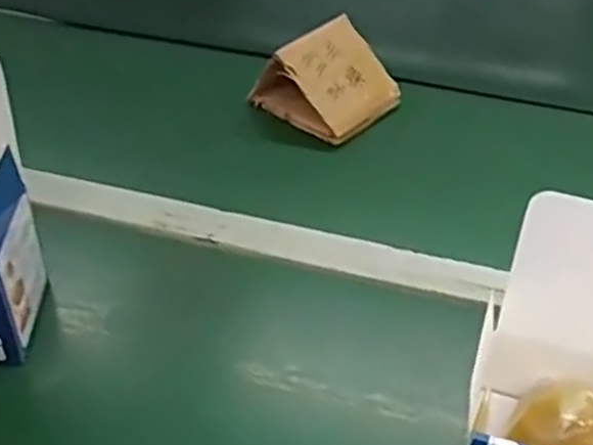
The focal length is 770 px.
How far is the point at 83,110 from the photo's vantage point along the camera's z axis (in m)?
0.84

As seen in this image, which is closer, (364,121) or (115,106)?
(364,121)

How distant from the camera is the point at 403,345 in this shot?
1.00m

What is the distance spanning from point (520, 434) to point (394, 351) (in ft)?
1.94

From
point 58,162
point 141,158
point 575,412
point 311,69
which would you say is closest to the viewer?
point 575,412

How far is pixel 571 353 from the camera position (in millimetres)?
419

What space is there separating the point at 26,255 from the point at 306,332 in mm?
514

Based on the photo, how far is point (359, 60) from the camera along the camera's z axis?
753 millimetres

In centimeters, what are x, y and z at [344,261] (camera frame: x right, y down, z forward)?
(3.7, 3.0, 59.5)

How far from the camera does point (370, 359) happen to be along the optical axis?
100.6 centimetres

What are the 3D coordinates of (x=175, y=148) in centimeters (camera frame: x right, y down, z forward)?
(-15.3, -9.3, 98.1)

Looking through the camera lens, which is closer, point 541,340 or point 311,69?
point 541,340

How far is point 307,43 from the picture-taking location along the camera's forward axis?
2.393 feet

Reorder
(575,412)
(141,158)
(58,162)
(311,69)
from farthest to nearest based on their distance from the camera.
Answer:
(141,158), (58,162), (311,69), (575,412)

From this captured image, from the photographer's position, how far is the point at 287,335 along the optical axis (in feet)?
3.31

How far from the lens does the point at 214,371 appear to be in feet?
3.27

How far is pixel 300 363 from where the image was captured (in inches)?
39.87

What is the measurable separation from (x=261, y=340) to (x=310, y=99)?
0.40 metres

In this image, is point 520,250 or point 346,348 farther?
point 346,348

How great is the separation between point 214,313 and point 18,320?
489mm

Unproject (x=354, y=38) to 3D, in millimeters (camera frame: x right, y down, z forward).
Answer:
(57, -182, 758)

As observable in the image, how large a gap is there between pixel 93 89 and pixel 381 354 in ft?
1.58

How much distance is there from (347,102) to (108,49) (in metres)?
0.27
